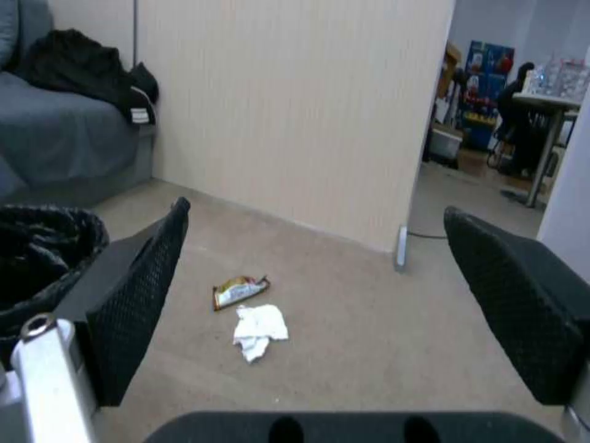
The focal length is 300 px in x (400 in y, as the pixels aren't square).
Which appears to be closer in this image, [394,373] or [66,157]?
[394,373]

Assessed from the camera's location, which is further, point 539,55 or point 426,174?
point 539,55

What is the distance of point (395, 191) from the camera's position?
4.184 ft

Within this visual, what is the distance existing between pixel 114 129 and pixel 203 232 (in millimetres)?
456

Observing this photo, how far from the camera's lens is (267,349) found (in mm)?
725

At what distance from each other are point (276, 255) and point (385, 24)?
784mm

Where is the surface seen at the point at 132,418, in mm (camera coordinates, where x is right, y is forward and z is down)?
(-288, 529, 261)

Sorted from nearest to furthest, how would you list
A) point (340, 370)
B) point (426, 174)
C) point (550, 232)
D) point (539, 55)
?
point (340, 370) → point (550, 232) → point (426, 174) → point (539, 55)

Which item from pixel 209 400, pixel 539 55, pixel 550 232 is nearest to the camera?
pixel 209 400

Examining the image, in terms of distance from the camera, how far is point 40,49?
1294mm

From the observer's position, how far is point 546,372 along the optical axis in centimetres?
7.4

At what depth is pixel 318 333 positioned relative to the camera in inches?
31.81

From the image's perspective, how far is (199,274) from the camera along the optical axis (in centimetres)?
92.3

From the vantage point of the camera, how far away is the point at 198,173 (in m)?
1.448

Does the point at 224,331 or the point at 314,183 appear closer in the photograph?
the point at 224,331

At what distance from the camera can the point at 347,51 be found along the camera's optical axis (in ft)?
3.944

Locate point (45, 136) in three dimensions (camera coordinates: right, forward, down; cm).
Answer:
(-75.0, 89.4, -19.1)

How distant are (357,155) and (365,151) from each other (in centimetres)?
3.5

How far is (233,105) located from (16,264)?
0.992m

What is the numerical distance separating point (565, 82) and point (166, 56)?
3.174m

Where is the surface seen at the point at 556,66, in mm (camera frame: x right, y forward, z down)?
(2286, 2615, -1024)

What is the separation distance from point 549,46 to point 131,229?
7.878 m

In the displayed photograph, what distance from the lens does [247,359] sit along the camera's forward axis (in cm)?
68.0
